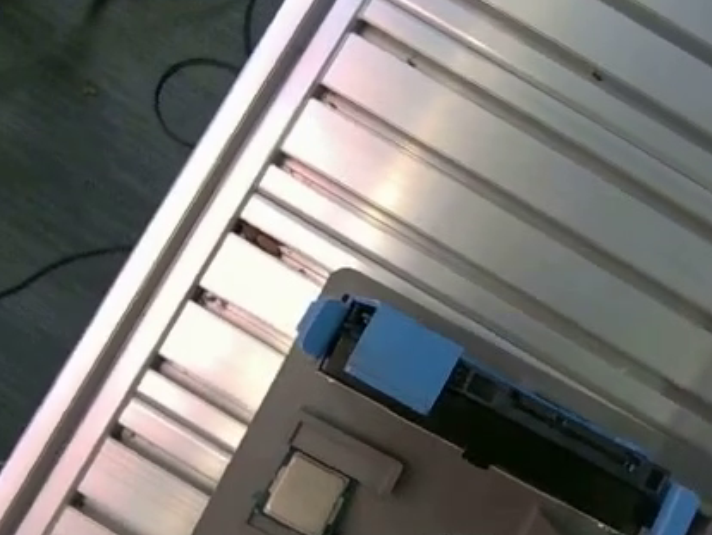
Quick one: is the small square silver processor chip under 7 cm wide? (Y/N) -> Y
